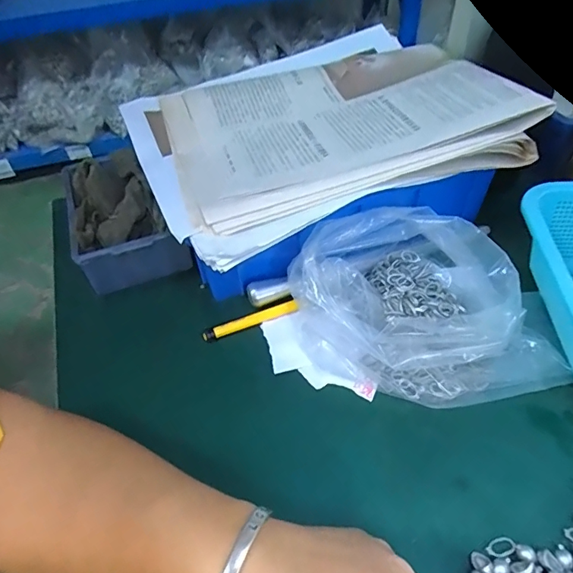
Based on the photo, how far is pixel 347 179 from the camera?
32.0 centimetres

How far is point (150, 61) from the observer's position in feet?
5.44

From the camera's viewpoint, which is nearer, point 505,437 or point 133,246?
point 505,437

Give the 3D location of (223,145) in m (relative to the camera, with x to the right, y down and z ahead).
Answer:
(-0.053, -0.117, 0.373)

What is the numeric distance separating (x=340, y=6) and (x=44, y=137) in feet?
4.38

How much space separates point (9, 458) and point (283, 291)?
221 mm

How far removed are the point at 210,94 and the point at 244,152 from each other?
0.10 metres

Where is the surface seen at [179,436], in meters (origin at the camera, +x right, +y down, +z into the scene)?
(-0.081, 0.115, 0.343)

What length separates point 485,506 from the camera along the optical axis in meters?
0.28

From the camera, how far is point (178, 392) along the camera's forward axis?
13.95 inches

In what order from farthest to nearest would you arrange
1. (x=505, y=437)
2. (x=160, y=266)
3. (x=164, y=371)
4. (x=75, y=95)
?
(x=75, y=95) → (x=160, y=266) → (x=164, y=371) → (x=505, y=437)

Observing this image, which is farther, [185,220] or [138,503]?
[185,220]

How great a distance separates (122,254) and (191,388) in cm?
12.5

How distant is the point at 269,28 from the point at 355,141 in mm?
1615

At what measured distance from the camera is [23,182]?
6.889 feet

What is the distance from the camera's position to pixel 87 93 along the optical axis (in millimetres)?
1788

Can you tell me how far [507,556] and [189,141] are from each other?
0.37m

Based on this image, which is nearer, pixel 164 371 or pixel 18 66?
pixel 164 371

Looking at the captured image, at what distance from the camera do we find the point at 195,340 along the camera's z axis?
1.208ft

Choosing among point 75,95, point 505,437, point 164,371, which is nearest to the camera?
point 505,437

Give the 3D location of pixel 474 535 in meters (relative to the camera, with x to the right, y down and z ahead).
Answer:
(0.113, 0.150, 0.271)

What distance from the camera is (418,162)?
1.083 ft

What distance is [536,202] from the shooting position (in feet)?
1.19
